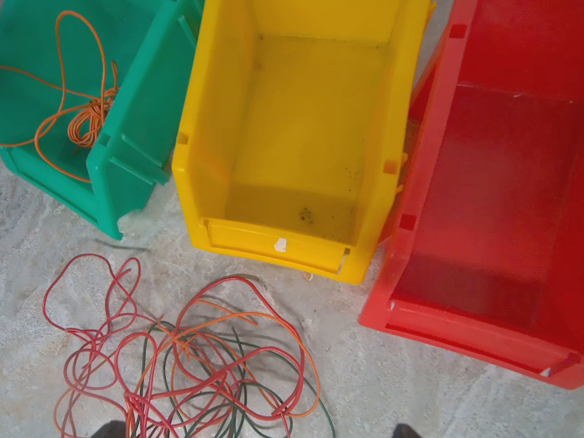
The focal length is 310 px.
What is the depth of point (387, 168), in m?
0.160
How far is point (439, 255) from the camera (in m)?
0.223
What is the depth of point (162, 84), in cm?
20.7
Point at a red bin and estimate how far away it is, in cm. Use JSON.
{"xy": [549, 255], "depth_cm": 20.9}
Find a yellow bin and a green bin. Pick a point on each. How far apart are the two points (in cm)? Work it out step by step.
Yellow bin: pixel (289, 150), depth ≈ 24.6 cm
Green bin: pixel (141, 5), depth ≈ 26.5 cm
Difference across the image ≈ 17.3 cm
Depth difference = 26.5 - 24.6 = 1.9 cm
Straight-line distance = √(difference across the image² + depth difference²) = √(17.3² + 1.9²) = 17.4 cm
